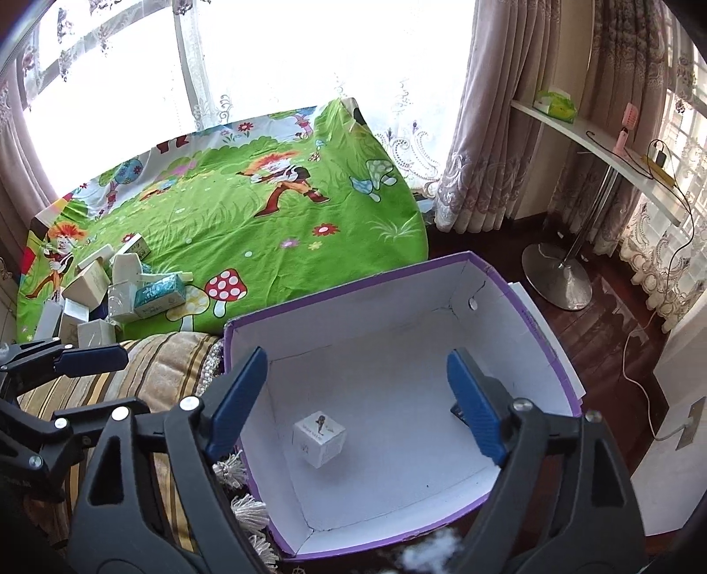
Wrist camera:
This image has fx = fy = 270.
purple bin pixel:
(548, 353)
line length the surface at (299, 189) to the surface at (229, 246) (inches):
6.4
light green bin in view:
No
